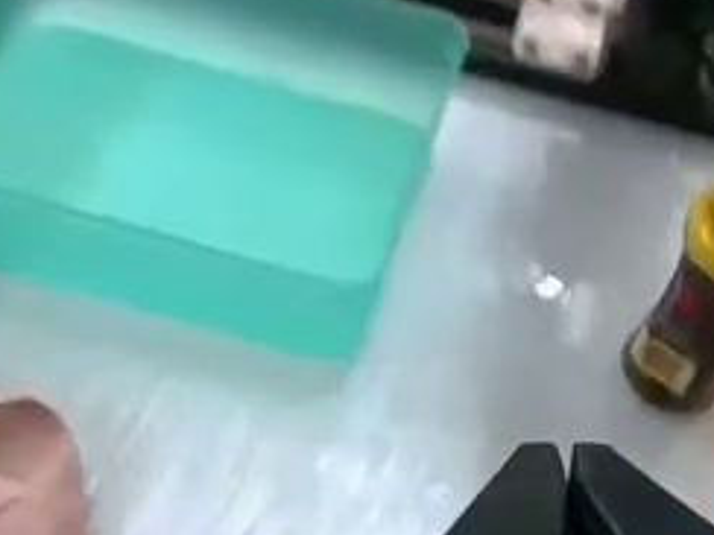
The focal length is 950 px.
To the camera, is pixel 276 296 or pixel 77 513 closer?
pixel 77 513

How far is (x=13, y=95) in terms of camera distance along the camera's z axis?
518 millimetres

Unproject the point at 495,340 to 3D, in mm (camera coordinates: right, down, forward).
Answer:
(66, 34, 439)

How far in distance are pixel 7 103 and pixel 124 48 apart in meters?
0.071

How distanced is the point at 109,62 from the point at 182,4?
52 mm

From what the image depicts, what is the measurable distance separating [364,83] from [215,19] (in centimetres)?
9.1

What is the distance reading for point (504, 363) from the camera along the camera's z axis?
0.432 m

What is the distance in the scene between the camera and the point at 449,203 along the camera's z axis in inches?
19.36

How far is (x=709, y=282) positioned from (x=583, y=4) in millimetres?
272

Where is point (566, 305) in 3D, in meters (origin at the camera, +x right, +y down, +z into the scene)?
(0.103, 0.019, 0.455)

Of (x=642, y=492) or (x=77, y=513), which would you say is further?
(x=77, y=513)

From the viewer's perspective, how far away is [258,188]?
1.604 feet

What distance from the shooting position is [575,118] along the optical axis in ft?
1.766

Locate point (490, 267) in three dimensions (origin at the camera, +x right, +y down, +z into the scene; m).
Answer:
(0.067, 0.000, 0.467)

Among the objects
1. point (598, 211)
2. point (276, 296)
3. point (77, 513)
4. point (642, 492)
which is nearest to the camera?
point (642, 492)

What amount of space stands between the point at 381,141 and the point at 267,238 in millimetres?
91

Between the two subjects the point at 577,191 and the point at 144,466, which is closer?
the point at 144,466

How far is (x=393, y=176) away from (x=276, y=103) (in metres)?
0.079

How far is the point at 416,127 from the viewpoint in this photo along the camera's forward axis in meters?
0.522

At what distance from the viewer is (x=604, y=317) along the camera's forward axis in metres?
0.451

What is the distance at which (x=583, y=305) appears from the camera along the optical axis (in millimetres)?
455

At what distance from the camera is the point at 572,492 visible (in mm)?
88

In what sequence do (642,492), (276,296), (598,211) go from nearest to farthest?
(642,492), (276,296), (598,211)
